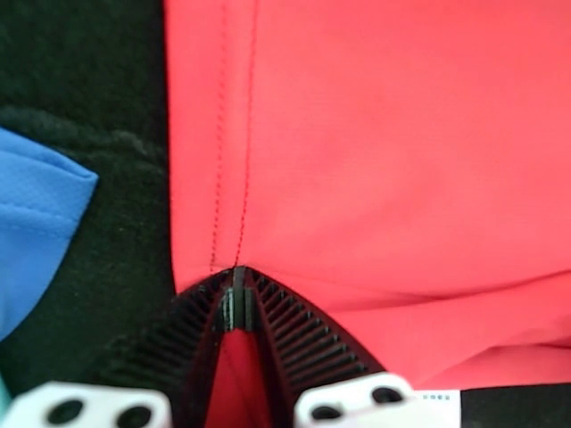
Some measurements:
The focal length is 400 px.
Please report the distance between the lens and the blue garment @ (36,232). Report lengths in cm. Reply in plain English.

That's 10.9 cm.

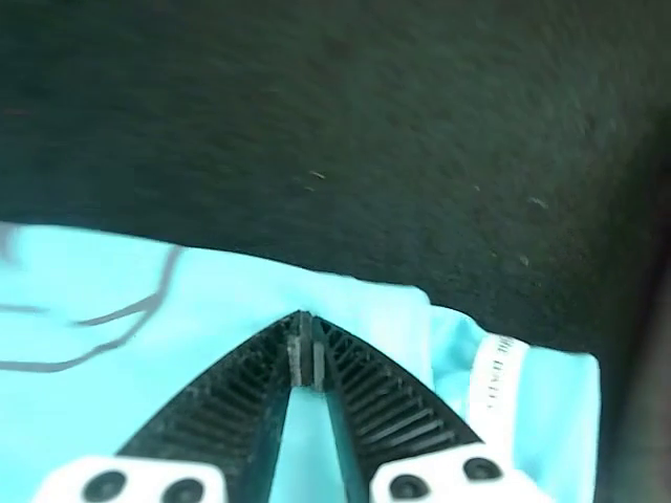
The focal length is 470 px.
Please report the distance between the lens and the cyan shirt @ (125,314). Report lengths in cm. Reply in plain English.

That's 12.9 cm.

